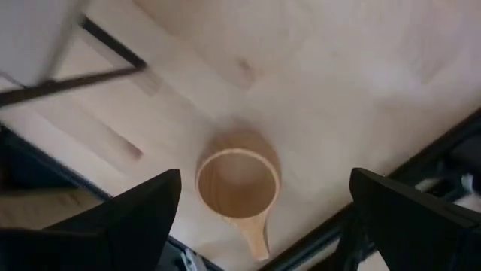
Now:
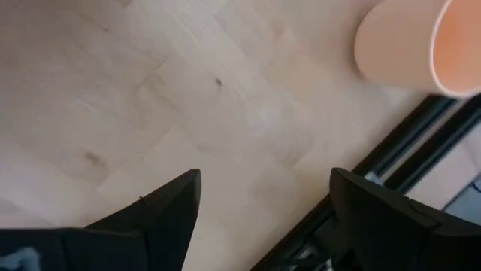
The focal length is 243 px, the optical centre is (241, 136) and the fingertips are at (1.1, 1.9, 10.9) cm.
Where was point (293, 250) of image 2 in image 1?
[423, 167]
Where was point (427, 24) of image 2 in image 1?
out of view
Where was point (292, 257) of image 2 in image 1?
[424, 172]
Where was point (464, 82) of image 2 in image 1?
out of view
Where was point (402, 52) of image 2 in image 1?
out of view
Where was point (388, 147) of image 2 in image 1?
out of view
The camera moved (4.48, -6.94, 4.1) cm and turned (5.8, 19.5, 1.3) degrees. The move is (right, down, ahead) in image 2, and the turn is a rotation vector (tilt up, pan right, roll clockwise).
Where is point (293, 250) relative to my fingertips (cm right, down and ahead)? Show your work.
Same point in image 1: (423, 167)
Lens distortion: small
Without the rotation = (423, 167) rotated by (-5.8, -19.5, -1.3) degrees = (319, 183)
Shift in y = 183 - 250 = -67 px
Pixels from centre = 183 - 136 = 47 px
Depth = (focal length · move down - pixels from centre · move ahead) / shift = (243 · (-6.94) - 47 · 4.1) / (-67) = (-1686.42 - 192.7) / (-67) = -1879.12 / (-67) = 28.0 cm
Right of the camera = (x - centre x) · depth / focal length = (293 - 241) · 28.0 / 243 = 6.0 cm
Down from the camera = (y - centre y) · depth / focal length = (250 - 136) · 28.0 / 243 = 13.1 cm
Offset = (right, down, depth) - fingertips = (6.0, 13.1, 28.0) - (1.1, 1.9, 10.9) = (4.9, 11.2, 17.1) cm
Between the fingers? no
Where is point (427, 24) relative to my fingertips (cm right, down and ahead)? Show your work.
Same point in image 1: out of view, so can't triangulate
Depth by eye ≈ 16.4 cm
Right of the camera ≈ 12.7 cm
Down from the camera ≈ -7.7 cm
Offset = (right, down, depth) - fingertips = (12.7, -7.7, 16.4) - (1.1, 1.9, 10.9) = (11.6, -9.6, 5.5) cm
Between the fingers? no
